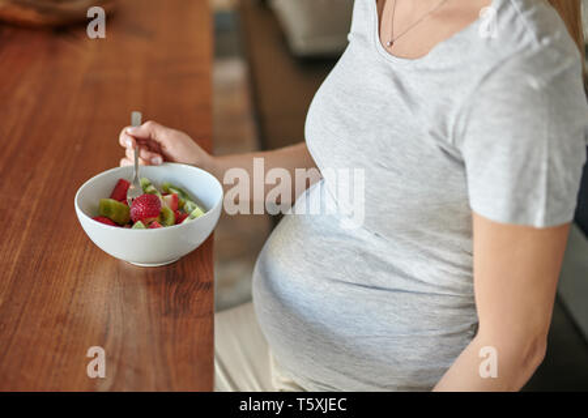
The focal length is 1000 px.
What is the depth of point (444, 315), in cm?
108.7
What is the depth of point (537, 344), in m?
1.001
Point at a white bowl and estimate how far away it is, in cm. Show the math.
Pixel: (152, 238)
Endpoints: (80, 222), (221, 208)
Size in the image = √((221 - 80)² + (222 - 208)²) = 142 px
Actual size ≈ 14.5 cm
Distance = focal length × actual size / size in the image = 1000 × 14.5 / 142 = 102.1 cm
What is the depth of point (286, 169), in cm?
127.4
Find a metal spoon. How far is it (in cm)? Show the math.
Pixel: (136, 180)
Endpoints: (130, 205), (136, 112)
Size in the image = √((136 - 130)² + (205 - 112)²) = 93 px
Actual size ≈ 10.2 cm
Distance = focal length × actual size / size in the image = 1000 × 10.2 / 93 = 109.7 cm
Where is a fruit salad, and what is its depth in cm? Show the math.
Pixel: (148, 207)
Endpoints: (99, 208), (200, 207)
Size in the image = √((200 - 99)² + (208 - 207)²) = 101 px
Actual size ≈ 10.7 cm
Distance = focal length × actual size / size in the image = 1000 × 10.7 / 101 = 105.9 cm
